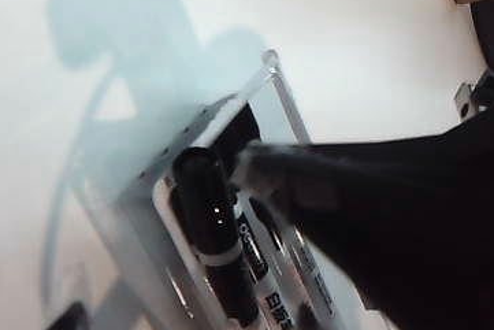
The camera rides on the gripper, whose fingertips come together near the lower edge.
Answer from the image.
### aligned with the markers at pixel <218, 244> within 30mm? Write 1 for yes and 0 for no.
0

### Depth estimate for the markers at pixel <218, 244>, please.
188mm.

